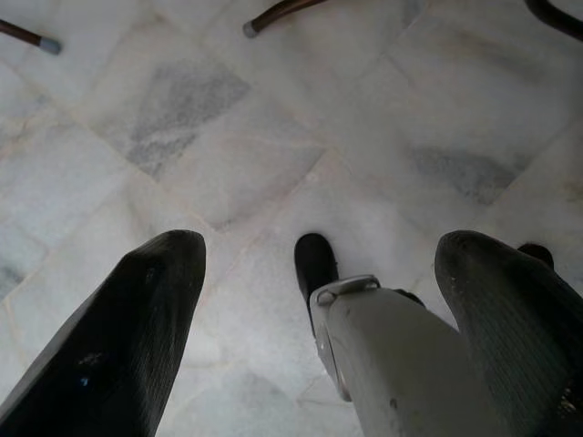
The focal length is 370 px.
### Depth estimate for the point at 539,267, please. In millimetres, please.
74 millimetres

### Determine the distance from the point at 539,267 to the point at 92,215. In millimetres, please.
751 millimetres

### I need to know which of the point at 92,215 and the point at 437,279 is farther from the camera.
the point at 92,215

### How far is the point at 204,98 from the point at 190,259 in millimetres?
645 millimetres

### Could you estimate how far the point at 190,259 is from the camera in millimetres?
90 millimetres

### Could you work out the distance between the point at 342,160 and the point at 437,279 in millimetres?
569 millimetres

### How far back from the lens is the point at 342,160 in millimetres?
658 millimetres

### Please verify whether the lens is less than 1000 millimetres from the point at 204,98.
yes

